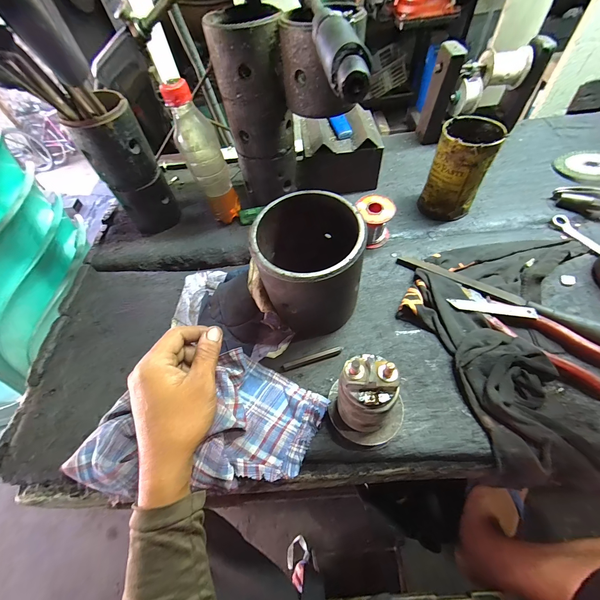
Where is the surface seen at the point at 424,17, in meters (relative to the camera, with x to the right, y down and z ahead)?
(0.264, -0.601, 0.592)

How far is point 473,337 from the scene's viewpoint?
0.307 metres

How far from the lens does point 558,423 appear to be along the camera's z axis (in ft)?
0.863

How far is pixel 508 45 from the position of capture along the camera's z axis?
80.6 centimetres

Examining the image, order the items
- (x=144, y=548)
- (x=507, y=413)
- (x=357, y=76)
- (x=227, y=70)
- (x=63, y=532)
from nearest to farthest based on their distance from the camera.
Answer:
(x=357, y=76)
(x=144, y=548)
(x=507, y=413)
(x=227, y=70)
(x=63, y=532)

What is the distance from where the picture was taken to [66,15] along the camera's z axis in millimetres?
1210

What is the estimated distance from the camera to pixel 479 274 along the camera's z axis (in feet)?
1.180

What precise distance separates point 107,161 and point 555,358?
570 mm

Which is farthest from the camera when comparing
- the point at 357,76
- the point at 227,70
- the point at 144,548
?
the point at 227,70

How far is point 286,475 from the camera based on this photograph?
0.873 ft

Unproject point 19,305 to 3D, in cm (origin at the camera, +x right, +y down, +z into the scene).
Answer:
(-45.3, 0.9, 44.8)

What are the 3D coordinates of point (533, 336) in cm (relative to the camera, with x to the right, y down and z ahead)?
(26.5, 4.2, 31.6)

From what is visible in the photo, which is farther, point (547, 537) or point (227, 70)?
point (547, 537)

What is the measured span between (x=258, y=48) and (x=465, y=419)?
17.37 inches

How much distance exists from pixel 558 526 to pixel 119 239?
4.793 feet

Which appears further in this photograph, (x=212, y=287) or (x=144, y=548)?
(x=212, y=287)

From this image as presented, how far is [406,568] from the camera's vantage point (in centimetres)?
77.3

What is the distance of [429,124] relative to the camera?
1.665ft

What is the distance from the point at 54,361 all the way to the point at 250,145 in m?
0.378

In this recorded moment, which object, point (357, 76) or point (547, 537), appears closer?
point (357, 76)

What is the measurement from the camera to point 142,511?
22.4 centimetres

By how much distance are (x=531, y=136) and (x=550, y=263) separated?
1.151 ft

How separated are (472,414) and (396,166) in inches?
17.02
